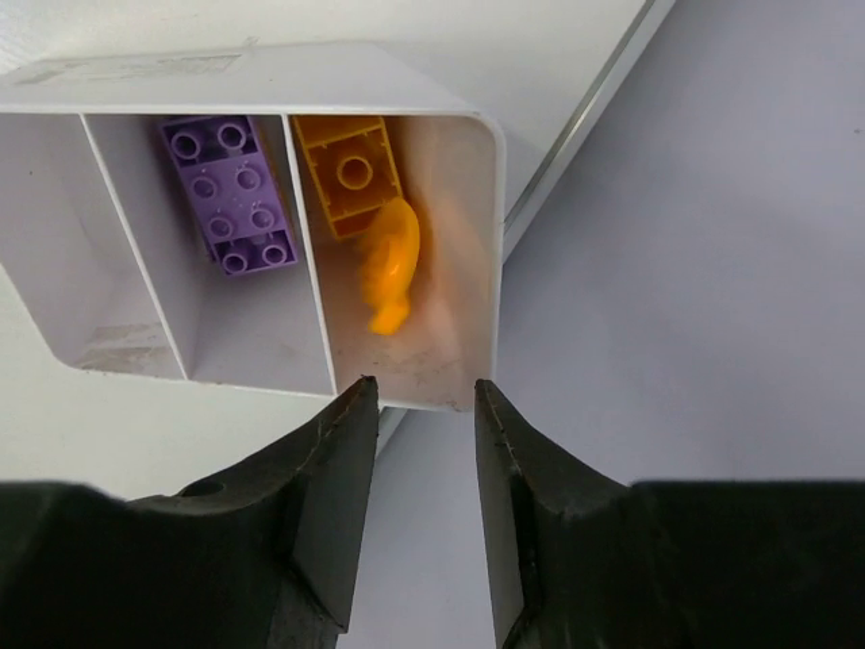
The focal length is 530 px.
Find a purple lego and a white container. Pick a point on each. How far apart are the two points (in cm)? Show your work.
Purple lego: pixel (230, 189), depth ≈ 19.6 cm
White container: pixel (406, 354), depth ≈ 19.6 cm
Gap across the image ≈ 9.0 cm
Depth gap = 19.6 - 19.6 = 0.0 cm
Total distance = sqrt(gap across the image^2 + depth gap^2) = sqrt(9.0^2 + 0.0^2) = 9.0 cm
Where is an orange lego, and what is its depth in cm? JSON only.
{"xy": [349, 169], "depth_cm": 20.9}
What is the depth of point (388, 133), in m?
0.214
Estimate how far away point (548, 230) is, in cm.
31.3
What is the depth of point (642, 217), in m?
0.255
